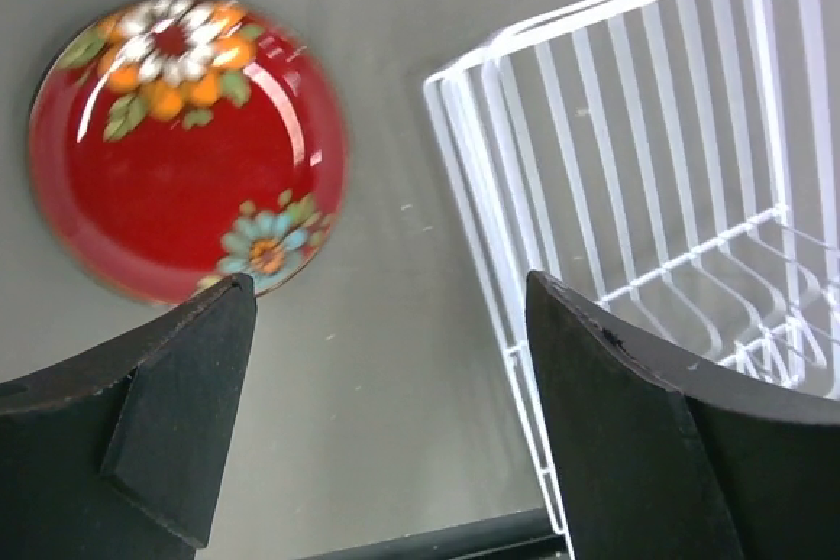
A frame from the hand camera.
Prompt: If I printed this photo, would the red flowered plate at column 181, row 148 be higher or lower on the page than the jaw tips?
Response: higher

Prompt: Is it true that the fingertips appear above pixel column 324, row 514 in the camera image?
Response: yes

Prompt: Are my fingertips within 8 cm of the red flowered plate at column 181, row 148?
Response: no

